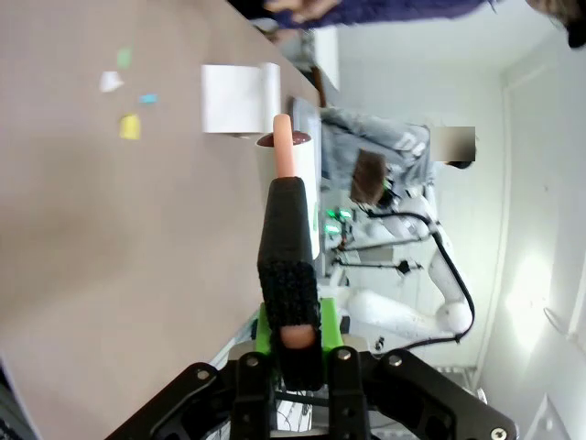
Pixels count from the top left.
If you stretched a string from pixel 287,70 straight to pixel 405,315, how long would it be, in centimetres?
About 87.9 centimetres apart.
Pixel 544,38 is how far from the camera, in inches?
About 82.5 inches.
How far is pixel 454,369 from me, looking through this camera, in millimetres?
3995 millimetres from the camera.
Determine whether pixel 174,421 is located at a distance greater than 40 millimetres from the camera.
yes
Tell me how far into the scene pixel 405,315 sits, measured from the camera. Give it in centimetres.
The camera is 110.1 centimetres from pixel 405,315.
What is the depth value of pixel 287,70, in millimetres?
816 millimetres from the camera.
